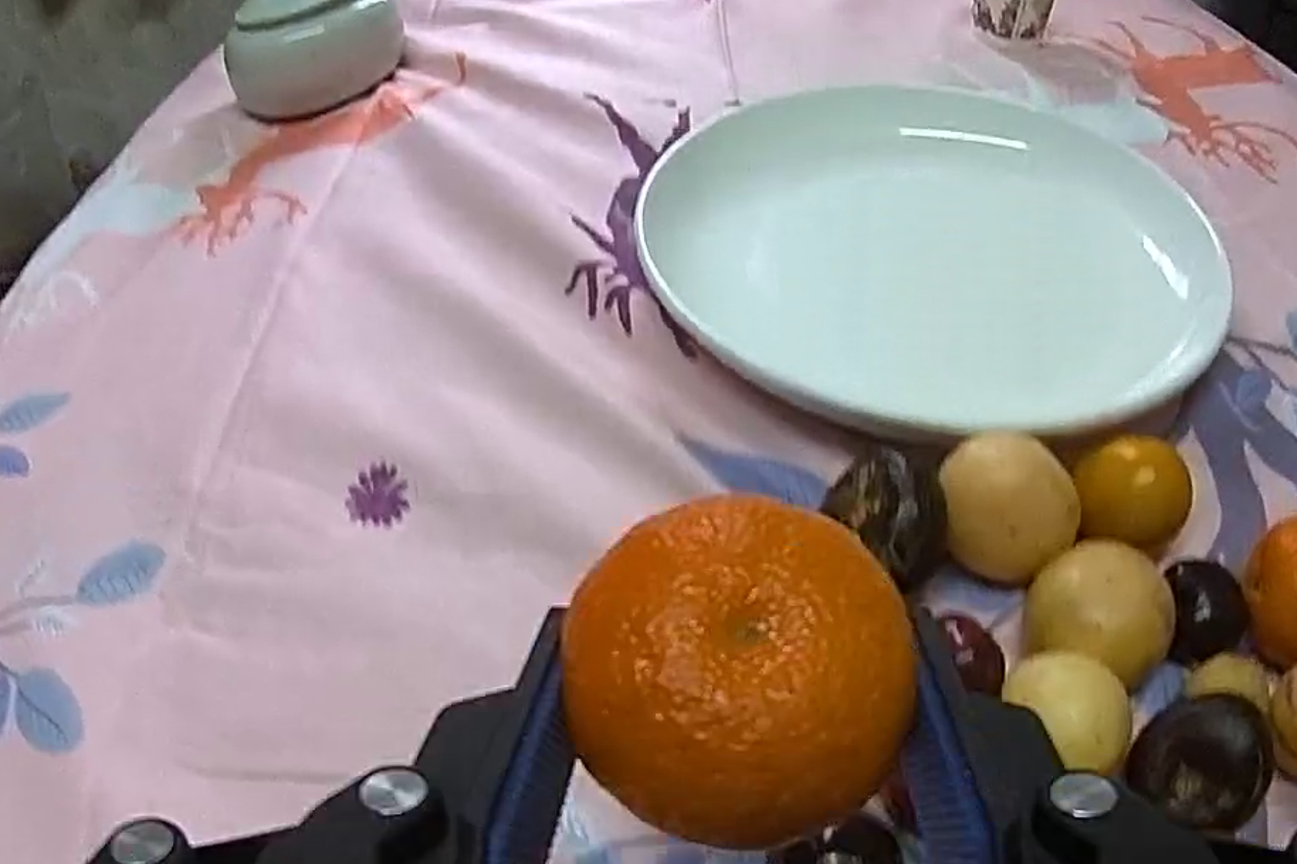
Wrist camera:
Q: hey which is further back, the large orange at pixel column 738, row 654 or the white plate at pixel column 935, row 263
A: white plate
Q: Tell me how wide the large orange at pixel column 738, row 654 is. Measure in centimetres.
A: 4.0
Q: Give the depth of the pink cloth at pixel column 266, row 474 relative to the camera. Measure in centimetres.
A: 30.0
